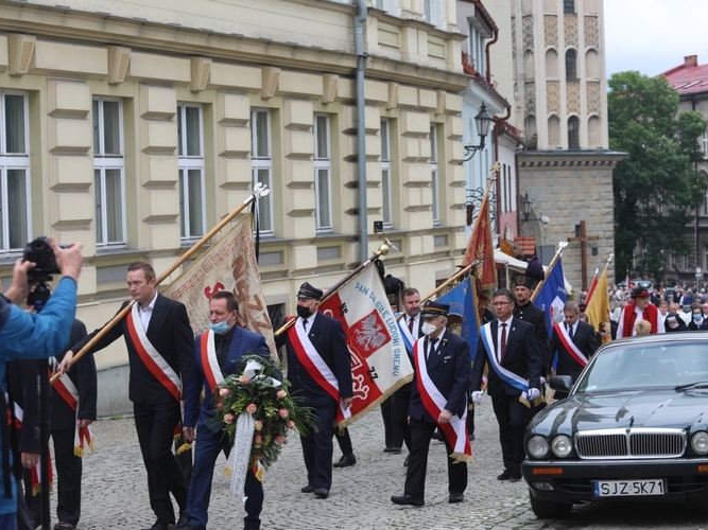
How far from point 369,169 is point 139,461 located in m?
12.0

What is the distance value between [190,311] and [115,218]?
7555 mm

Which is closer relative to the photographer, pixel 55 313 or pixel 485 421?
pixel 55 313

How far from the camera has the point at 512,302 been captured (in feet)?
46.3

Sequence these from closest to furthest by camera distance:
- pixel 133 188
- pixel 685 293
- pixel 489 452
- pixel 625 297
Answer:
pixel 489 452 < pixel 133 188 < pixel 625 297 < pixel 685 293

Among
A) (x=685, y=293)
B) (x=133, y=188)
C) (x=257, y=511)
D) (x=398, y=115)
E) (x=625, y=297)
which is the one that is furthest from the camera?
(x=685, y=293)

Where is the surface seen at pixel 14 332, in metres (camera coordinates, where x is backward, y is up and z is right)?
(-5.84, -0.26, -1.31)

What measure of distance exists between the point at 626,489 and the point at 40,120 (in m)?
9.52

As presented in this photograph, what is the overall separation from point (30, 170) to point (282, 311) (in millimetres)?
6354

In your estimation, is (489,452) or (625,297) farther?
(625,297)

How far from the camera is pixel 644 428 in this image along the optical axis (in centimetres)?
1081

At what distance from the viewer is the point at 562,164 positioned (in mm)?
71347

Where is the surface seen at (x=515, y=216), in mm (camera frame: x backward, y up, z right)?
(-53604, 1718, 5738)

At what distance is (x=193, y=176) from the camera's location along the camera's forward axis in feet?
69.7

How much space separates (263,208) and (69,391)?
482 inches

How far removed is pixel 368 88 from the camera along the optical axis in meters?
25.9

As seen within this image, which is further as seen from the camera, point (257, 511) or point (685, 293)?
point (685, 293)

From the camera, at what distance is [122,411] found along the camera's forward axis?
1868cm

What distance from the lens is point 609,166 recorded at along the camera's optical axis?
239ft

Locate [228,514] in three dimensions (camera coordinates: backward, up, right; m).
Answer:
(-11.99, -1.99, -0.99)

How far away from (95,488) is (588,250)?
6049 cm

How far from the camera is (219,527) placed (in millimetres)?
11416

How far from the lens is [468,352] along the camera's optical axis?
1239 centimetres
